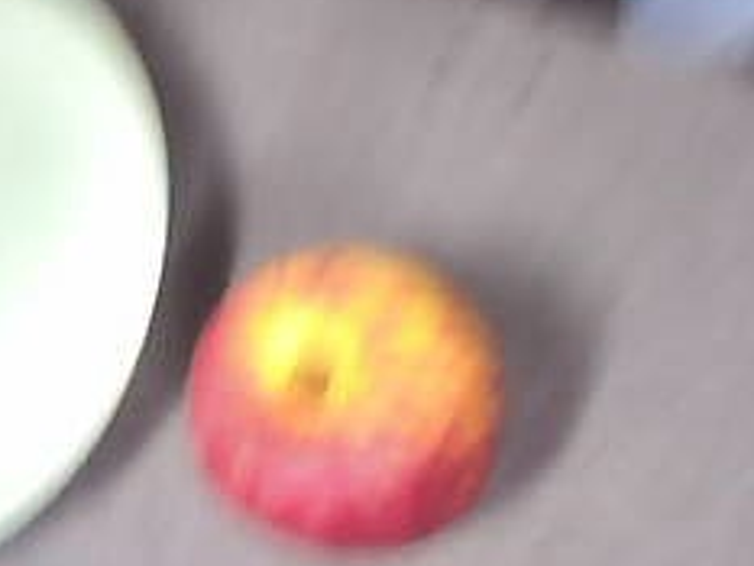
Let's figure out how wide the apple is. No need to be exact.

0.07 meters

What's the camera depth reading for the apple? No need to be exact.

0.33 meters

